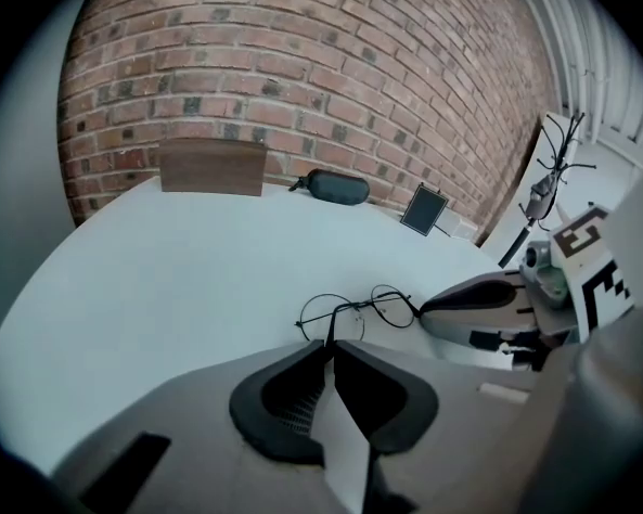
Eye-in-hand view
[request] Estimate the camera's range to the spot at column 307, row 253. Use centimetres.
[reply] 20.9
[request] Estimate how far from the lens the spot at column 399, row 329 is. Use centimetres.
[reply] 14.9
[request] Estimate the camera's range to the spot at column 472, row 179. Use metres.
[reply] 0.593
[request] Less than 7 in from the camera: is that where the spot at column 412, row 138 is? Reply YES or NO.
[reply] NO
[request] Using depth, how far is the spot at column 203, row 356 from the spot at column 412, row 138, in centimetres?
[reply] 67.2
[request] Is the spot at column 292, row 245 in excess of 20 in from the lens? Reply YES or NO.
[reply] NO
